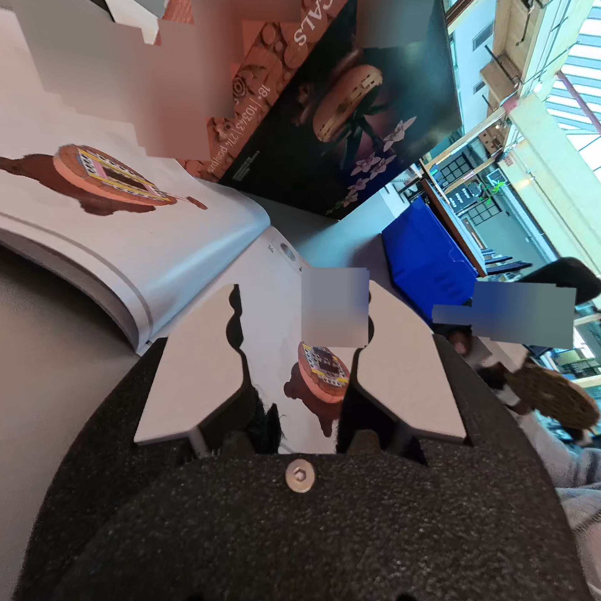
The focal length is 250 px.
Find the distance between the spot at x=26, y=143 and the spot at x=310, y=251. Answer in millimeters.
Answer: 222
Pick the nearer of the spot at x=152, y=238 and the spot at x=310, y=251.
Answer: spot at x=152, y=238
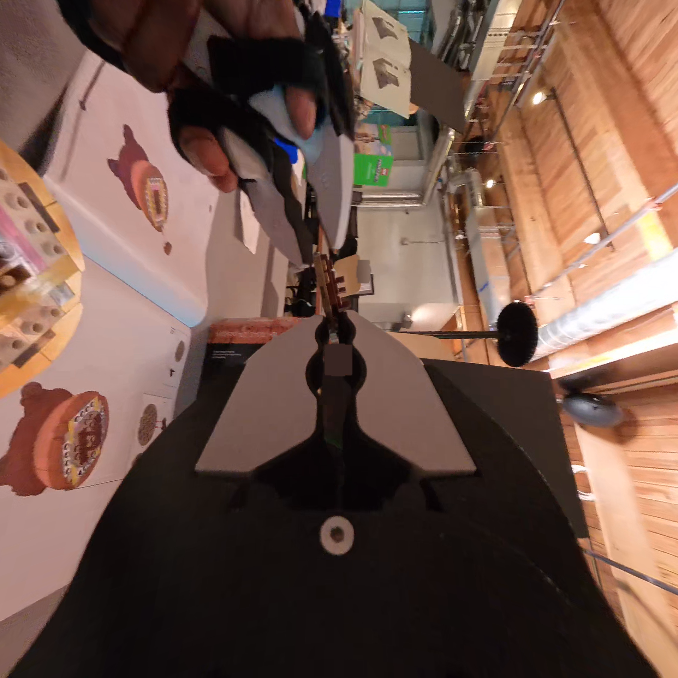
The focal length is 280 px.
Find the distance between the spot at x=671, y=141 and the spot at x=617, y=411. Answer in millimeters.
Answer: 2214
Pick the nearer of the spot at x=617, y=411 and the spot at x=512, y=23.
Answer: spot at x=617, y=411
